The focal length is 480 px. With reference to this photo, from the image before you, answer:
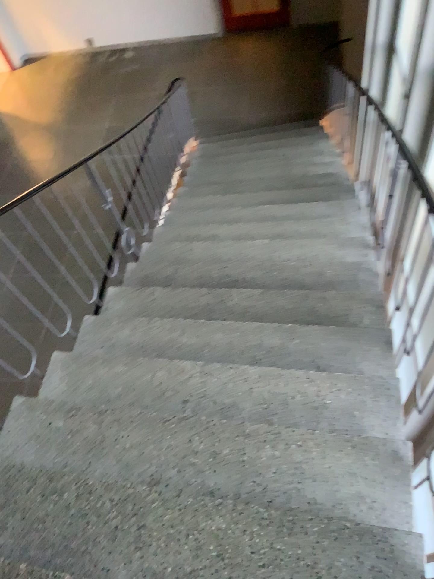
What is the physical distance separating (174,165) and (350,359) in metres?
2.80

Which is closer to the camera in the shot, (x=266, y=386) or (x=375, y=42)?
(x=266, y=386)

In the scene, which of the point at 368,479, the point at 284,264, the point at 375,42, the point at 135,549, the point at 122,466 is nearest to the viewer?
the point at 135,549

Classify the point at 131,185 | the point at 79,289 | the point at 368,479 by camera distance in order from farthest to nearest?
the point at 131,185 > the point at 79,289 > the point at 368,479

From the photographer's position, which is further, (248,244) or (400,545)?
(248,244)

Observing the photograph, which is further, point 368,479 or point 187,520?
point 368,479

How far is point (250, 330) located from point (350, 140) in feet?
10.2

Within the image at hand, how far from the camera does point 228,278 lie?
298 cm

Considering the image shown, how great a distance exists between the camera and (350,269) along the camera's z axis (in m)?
2.92

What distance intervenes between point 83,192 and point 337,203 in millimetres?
2103

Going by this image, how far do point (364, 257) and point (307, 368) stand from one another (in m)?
1.11

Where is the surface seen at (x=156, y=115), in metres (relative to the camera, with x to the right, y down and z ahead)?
(-0.50, -1.41, 4.02)

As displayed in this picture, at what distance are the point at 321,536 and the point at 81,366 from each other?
4.36 ft

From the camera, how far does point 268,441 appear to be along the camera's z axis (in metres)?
1.79

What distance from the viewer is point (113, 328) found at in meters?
2.55

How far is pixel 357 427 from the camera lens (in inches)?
73.3

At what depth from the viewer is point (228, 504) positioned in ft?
5.12

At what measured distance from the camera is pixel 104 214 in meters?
2.84

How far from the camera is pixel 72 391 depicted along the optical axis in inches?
84.7

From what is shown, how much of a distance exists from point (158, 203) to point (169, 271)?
93 centimetres

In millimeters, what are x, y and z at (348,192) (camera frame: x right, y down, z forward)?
(1119, -773, 4059)

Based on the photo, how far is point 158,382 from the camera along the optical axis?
2174 mm

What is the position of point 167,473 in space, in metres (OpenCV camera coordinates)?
(-0.18, 0.69, 1.75)
